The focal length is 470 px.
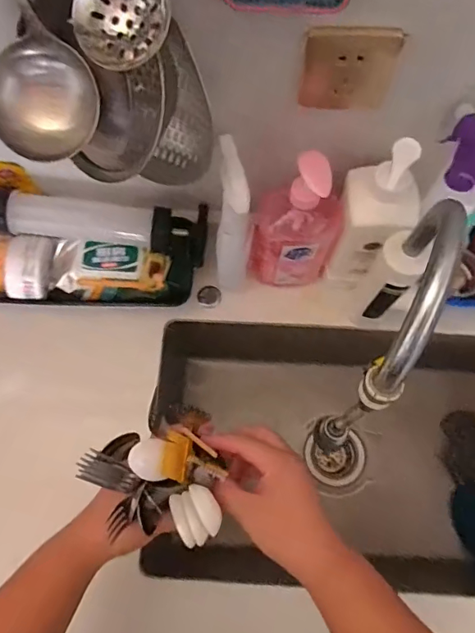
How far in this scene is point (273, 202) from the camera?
58.1 centimetres

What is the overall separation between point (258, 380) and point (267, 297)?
0.21 m

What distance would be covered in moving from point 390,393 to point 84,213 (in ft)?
1.79

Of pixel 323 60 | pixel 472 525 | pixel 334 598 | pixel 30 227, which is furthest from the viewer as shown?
pixel 472 525

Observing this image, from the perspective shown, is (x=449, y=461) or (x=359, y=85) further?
(x=449, y=461)

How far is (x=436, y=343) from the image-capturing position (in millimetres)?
896

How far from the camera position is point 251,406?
879 millimetres

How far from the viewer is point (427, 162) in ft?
1.70

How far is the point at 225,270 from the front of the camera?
0.64 metres

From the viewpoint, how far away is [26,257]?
63.1 centimetres

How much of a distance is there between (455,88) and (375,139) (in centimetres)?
9.5

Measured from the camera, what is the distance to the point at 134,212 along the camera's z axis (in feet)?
2.49

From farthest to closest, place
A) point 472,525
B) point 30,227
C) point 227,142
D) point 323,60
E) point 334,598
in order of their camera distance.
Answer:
1. point 472,525
2. point 30,227
3. point 227,142
4. point 323,60
5. point 334,598

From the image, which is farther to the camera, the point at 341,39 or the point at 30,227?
the point at 30,227

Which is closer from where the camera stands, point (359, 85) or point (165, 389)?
point (359, 85)

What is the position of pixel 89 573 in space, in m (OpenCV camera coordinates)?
(-0.138, 0.239, 0.437)

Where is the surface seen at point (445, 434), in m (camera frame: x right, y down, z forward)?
(0.396, 0.226, 0.898)

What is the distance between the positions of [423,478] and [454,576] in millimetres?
169

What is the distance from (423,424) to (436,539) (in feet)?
0.69

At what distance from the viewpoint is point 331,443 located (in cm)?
53.2

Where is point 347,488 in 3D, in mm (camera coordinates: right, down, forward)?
(197, 308, 843)

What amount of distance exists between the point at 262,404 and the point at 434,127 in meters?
0.55

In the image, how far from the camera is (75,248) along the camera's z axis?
2.274 ft
